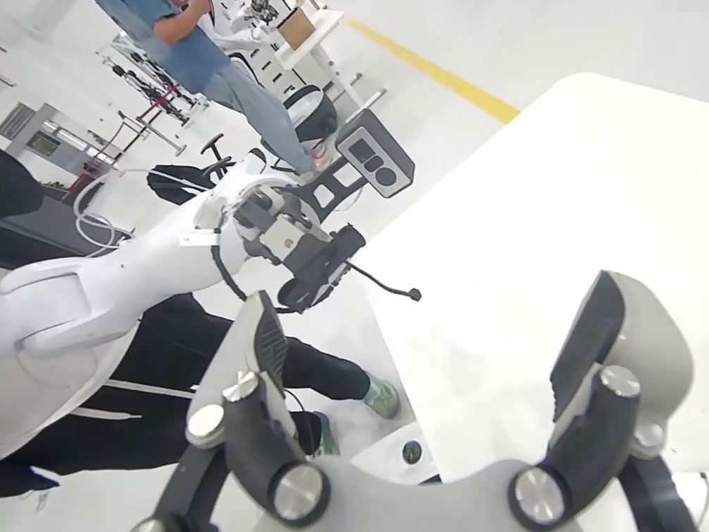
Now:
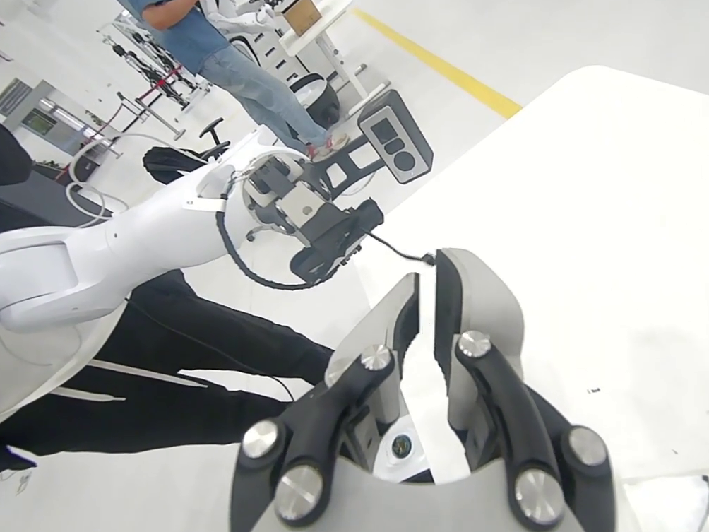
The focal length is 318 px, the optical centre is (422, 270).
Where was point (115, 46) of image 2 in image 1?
[114, 66]
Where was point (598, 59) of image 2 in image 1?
[590, 59]
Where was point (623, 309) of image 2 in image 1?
hidden
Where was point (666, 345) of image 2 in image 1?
hidden
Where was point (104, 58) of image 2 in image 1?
[104, 79]
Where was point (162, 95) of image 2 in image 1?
[161, 112]
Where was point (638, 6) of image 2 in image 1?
[628, 4]
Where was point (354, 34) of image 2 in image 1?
[348, 45]
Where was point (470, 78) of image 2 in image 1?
[465, 82]
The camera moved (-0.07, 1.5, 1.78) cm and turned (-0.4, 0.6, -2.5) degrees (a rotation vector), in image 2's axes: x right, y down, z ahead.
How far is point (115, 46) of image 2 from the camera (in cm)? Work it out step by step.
Same point in image 1: (114, 66)
Lens distortion: small
Corrected for the turn = (114, 66) rotated by (0.4, -0.6, 2.5) degrees = (115, 47)
Shift in y = 47 - 46 = 1 px, too small to triangulate
Depth ≈ 426.2 cm
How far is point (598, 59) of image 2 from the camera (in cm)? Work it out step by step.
Same point in image 1: (590, 59)
Lens distortion: small
Corrected for the turn = (590, 59) rotated by (0.4, -0.6, 2.5) degrees = (596, 64)
Shift in y = 64 - 59 = 5 px, too small to triangulate
Depth ≈ 156.8 cm
